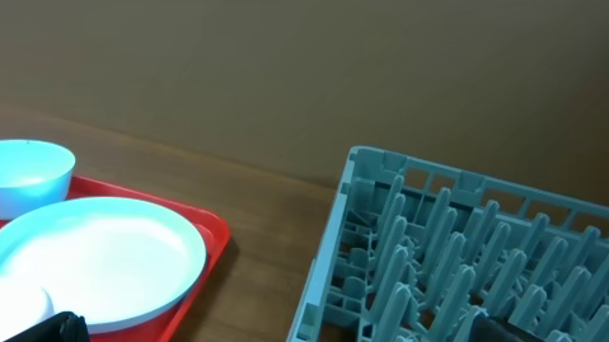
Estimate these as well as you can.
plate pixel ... (94, 261)
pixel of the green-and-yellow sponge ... No green-and-yellow sponge in this image
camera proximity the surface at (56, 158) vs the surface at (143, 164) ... The surface at (56, 158)
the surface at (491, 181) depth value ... 49.9 cm
